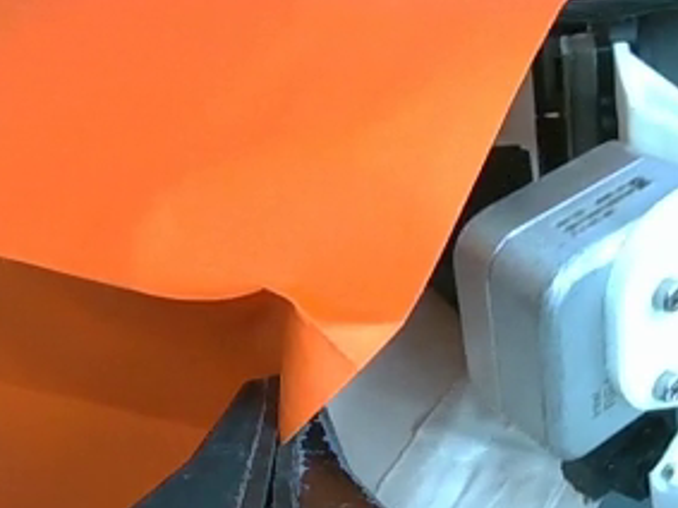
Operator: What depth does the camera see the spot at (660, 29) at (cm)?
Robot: Roughly 21.0 centimetres.
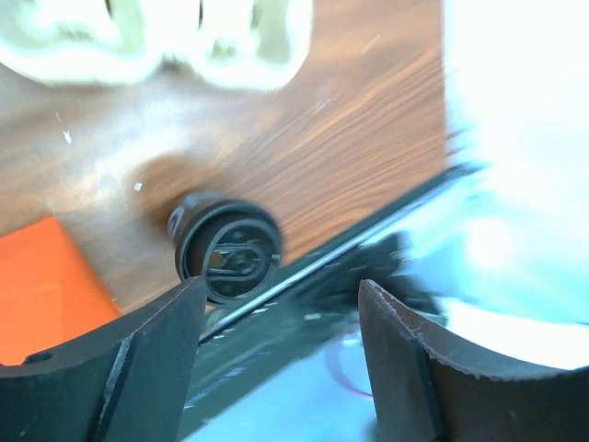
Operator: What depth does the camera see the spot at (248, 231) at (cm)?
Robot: Roughly 27.2 centimetres.
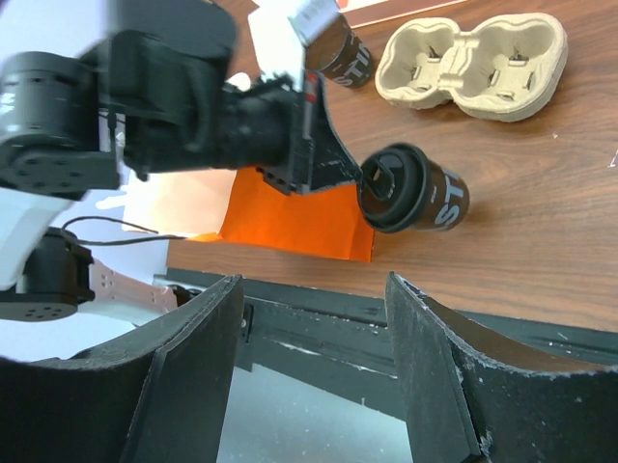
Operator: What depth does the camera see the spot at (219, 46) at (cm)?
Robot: Roughly 20.6 centimetres.
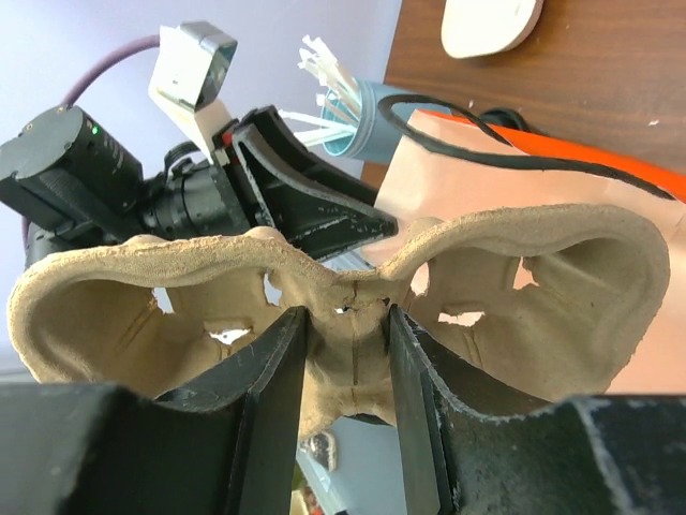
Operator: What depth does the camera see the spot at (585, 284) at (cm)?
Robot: Roughly 15.3 centimetres.
